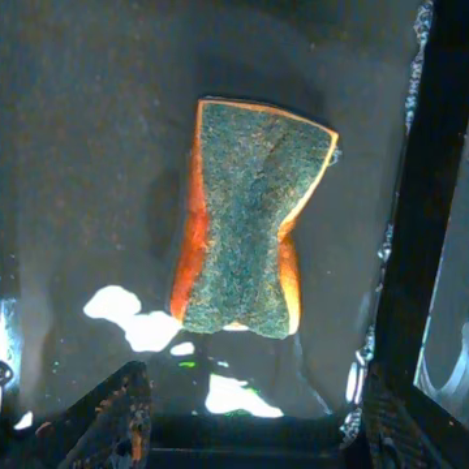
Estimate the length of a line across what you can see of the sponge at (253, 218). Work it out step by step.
Physical size ≈ 8.8 cm
Edge pixels: (238, 328), (270, 105)
Size in pixels = √((270 - 238)² + (328 - 105)²) = 225 px
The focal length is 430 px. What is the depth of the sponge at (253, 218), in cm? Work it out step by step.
Depth = focal length · physical size / size in pixels = 430 · 8.8 / 225 = 16.8 cm
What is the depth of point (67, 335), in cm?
19.3
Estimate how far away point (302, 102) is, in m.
0.180
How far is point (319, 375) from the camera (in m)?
0.210
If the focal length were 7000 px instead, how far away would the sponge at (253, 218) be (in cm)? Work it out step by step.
Depth = focal length · physical size / size in pixels = 7000 · 8.8 / 225 = 273.8 cm
